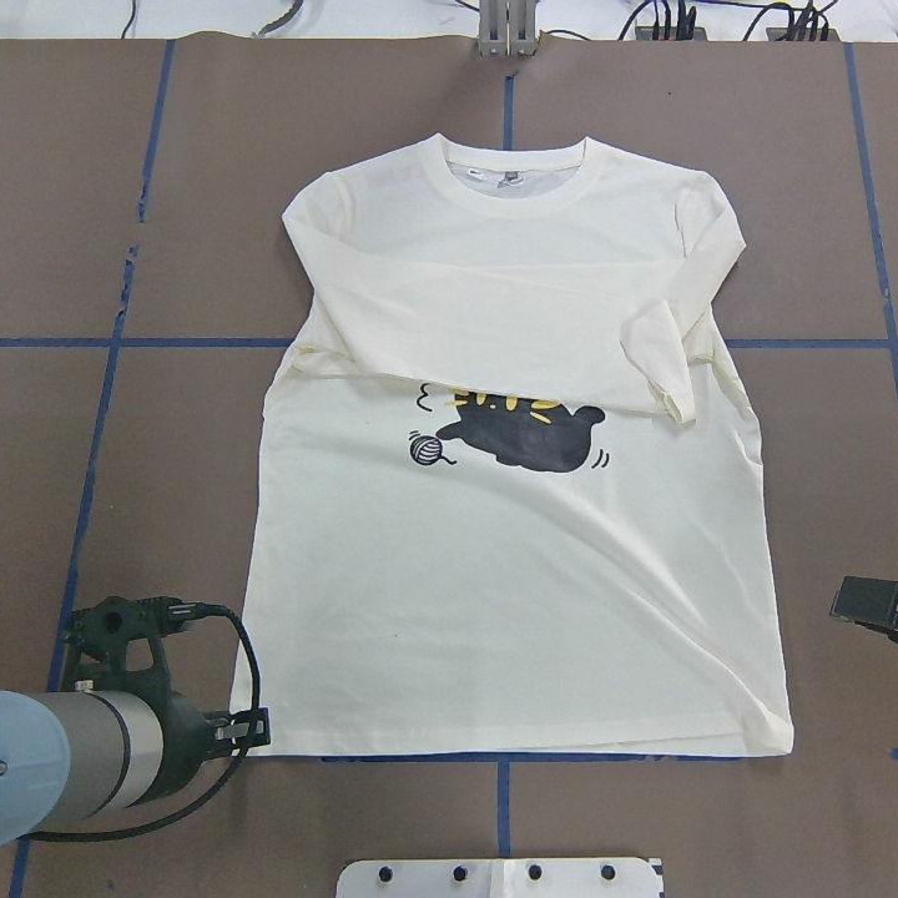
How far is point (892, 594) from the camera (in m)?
0.539
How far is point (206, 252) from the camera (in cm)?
93.4
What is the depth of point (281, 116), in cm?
99.6
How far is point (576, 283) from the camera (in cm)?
92.6
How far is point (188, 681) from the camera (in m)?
0.778
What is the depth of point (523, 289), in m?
0.911
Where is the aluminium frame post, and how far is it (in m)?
(506, 28), 0.991 m
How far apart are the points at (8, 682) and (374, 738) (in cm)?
33.1
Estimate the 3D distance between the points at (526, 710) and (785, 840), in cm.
24.2
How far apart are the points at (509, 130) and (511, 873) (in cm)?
76.2
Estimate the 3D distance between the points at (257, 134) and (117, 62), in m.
0.203
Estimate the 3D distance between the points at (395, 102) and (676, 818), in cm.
81.2
